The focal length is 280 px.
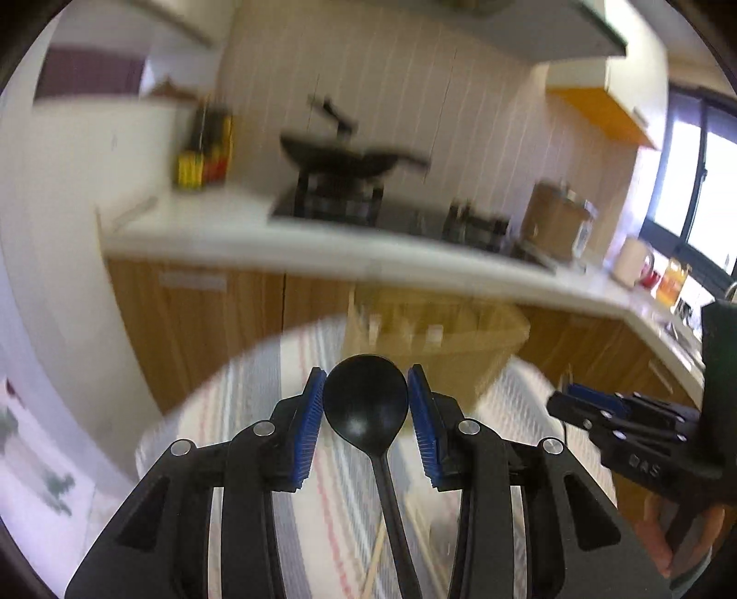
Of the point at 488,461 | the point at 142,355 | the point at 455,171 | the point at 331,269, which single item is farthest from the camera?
the point at 455,171

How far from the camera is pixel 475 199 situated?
1027 millimetres

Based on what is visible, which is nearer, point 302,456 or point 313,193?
point 302,456

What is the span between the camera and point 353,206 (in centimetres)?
65.7

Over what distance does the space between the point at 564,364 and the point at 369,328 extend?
868mm

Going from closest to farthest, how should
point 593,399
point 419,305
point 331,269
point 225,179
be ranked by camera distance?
1. point 593,399
2. point 419,305
3. point 331,269
4. point 225,179

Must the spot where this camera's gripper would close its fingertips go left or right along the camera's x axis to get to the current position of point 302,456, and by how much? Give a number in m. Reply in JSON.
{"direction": "left", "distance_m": 0.019}

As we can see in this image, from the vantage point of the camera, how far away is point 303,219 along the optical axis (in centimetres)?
52.3

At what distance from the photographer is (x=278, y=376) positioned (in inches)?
13.26

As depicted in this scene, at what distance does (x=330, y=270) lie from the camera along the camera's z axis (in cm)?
46.4

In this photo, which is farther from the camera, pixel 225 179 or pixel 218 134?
pixel 225 179

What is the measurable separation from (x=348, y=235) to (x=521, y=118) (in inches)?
38.57

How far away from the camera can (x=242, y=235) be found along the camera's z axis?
0.410m

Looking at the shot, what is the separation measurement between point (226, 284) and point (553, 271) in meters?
0.797

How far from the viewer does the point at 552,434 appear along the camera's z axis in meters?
0.317

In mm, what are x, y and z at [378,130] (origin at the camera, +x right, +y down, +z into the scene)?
(34, -606, 849)

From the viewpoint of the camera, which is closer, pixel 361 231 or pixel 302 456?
pixel 302 456

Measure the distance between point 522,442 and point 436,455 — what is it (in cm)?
33.1

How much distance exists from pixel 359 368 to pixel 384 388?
0.044 feet

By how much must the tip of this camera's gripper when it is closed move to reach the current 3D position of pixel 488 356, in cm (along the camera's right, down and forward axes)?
(12.0, 1.6, 13.1)

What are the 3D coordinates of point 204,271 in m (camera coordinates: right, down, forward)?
(-0.286, -0.060, 0.435)

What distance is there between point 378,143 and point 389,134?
0.176ft

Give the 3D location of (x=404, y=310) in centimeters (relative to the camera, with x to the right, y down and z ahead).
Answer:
(3.6, 0.5, 28.7)

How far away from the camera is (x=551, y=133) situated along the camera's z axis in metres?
0.880

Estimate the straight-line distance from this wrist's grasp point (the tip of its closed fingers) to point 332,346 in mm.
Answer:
275

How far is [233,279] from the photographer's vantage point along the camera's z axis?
0.456 m

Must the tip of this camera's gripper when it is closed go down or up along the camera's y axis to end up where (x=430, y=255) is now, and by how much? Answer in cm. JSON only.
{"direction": "up", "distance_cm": 12.6}
